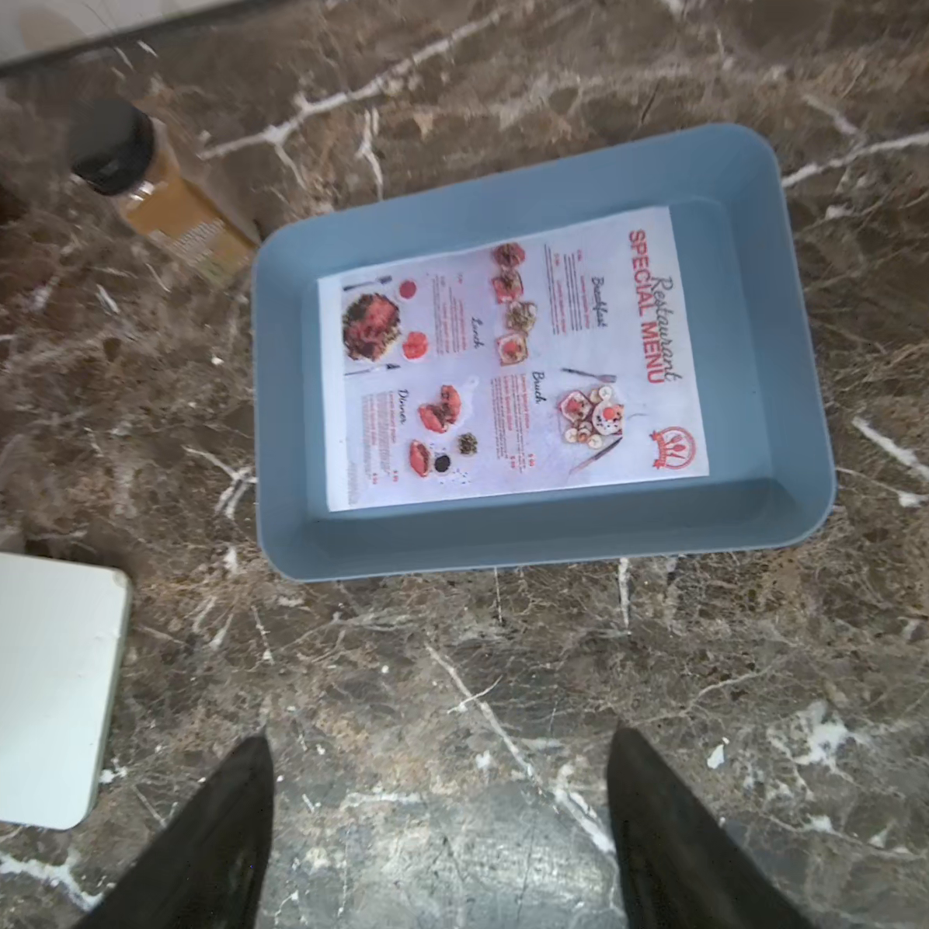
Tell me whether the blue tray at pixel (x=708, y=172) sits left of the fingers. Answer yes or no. No
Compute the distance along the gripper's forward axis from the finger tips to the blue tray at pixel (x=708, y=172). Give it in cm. 23.5 centimeters
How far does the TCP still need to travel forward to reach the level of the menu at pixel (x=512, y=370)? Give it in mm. 220 millimeters
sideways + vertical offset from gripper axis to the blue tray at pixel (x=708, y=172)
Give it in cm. Right: 13.3 centimeters; up: 9.3 centimeters
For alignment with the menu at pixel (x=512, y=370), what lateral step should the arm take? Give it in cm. Right: 3.8 centimeters
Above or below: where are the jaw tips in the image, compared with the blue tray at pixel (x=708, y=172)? Below
